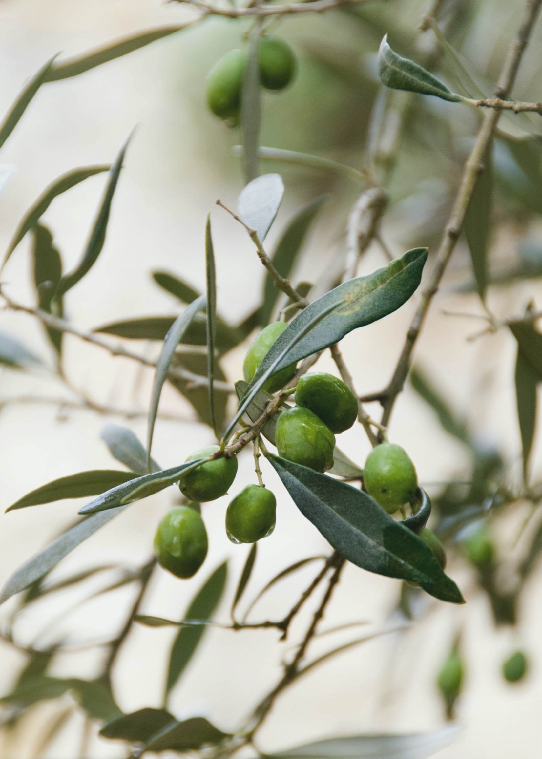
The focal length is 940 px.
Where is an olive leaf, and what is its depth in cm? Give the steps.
Pixel: (364, 530)
Edges: (269, 460), (463, 601)
Size in pixels = sqrt((463 - 269)**2 + (601 - 460)**2) = 240 px
Physical size ~ 5.1 cm
Distance from the camera = focal length * physical size / size in pixels = 940 * 5.1 / 240 = 20.0 cm
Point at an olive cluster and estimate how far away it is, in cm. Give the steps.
Pixel: (235, 76)
Edges: (207, 104), (290, 47)
Size in pixels = sqrt((290 - 207)**2 + (104 - 47)**2) = 101 px
Physical size ~ 3.3 cm
Distance from the camera = focal length * physical size / size in pixels = 940 * 3.3 / 101 = 30.7 cm
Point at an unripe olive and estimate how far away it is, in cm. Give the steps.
Pixel: (227, 85)
Edges: (221, 117), (233, 50)
Size in pixels = sqrt((233 - 221)**2 + (117 - 50)**2) = 68 px
Physical size ~ 2.2 cm
Distance from the camera = focal length * physical size / size in pixels = 940 * 2.2 / 68 = 30.4 cm
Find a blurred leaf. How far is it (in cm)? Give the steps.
Pixel: (211, 319)
Edges: (208, 213), (217, 436)
Size in pixels = sqrt((217 - 208)**2 + (436 - 213)**2) = 223 px
Physical size ~ 5.2 cm
Distance from the camera = focal length * physical size / size in pixels = 940 * 5.2 / 223 = 21.9 cm
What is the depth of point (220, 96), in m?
0.305
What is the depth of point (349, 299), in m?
0.205
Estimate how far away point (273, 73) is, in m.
0.312
